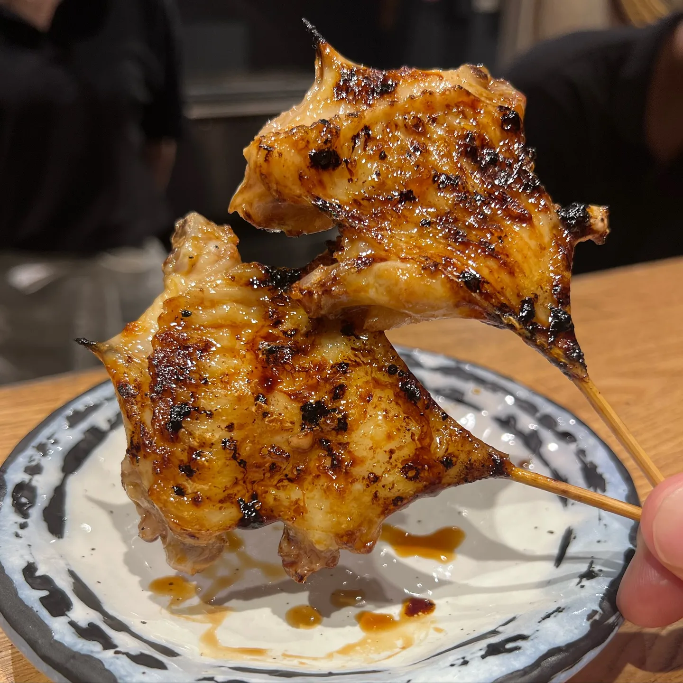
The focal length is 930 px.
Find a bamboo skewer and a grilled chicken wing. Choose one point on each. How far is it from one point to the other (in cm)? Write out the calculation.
Bamboo skewer: at (576, 493), depth ≈ 24.2 cm
Grilled chicken wing: at (270, 416), depth ≈ 23.4 cm
Offset in the image plane ≈ 8.1 cm
Depth offset = 24.2 - 23.4 = 0.8 cm
Distance = √(offset in the image plane² + depth offset²) = √(8.1² + 0.8²) = 8.1 cm
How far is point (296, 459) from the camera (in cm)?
23.6
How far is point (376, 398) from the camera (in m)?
0.236
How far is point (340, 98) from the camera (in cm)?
23.8
